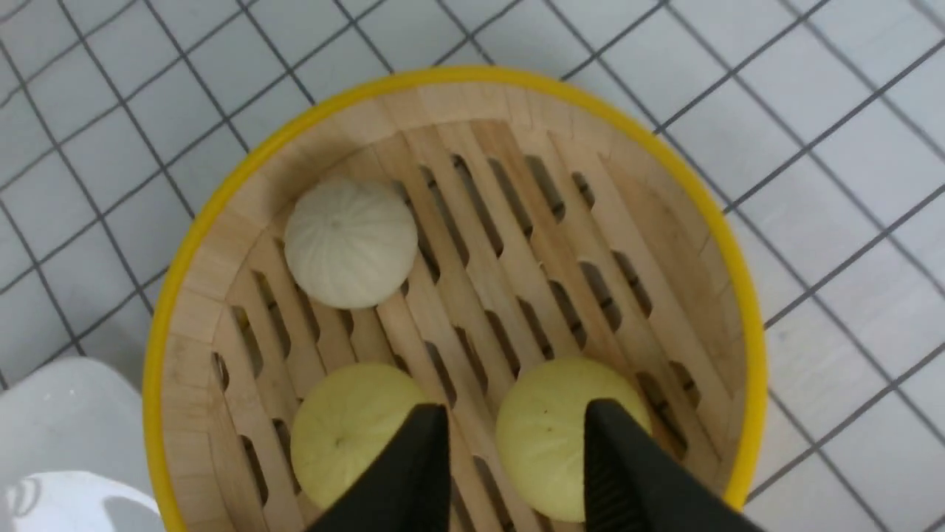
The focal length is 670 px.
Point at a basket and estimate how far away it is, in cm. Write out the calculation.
Position in the image: (579, 259)
Edges: (160, 299), (754, 299)
Size in the image = 754 - 160 = 594 px
True size ≈ 22.0 cm
Depth = focal length · true size / size in the image = 670 · 22.0 / 594 = 24.8 cm
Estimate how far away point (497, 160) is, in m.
0.286
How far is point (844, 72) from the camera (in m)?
0.292
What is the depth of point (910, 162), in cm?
28.0
